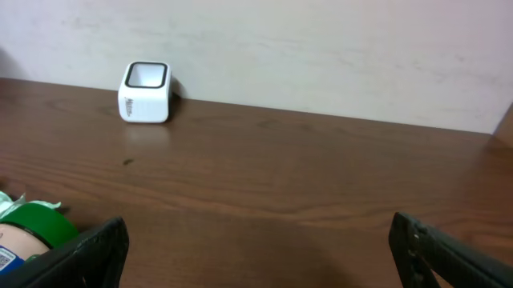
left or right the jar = left
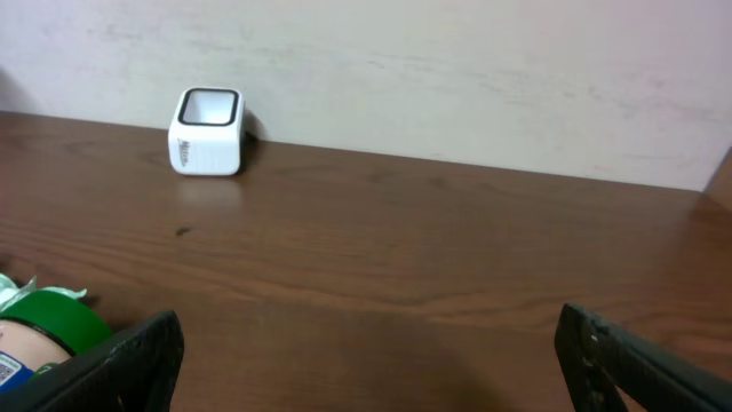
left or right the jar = left
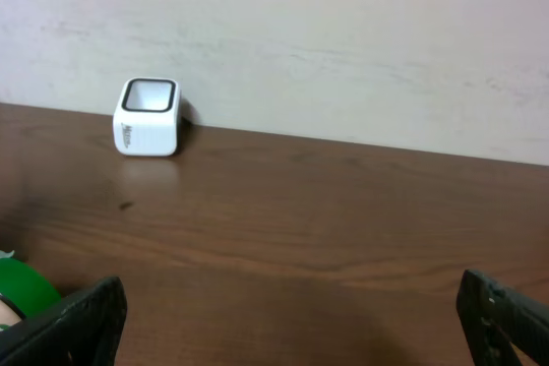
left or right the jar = left
